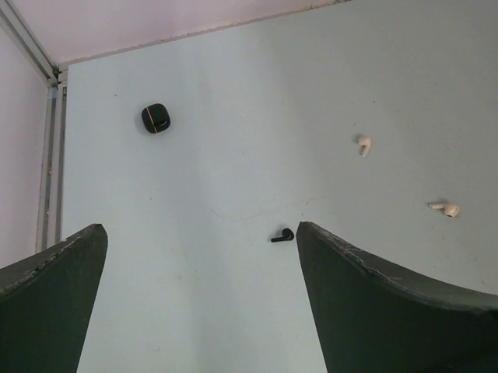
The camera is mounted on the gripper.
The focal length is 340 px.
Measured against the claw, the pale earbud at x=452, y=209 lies right.
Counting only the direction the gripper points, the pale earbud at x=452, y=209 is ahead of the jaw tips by 17.8 cm.
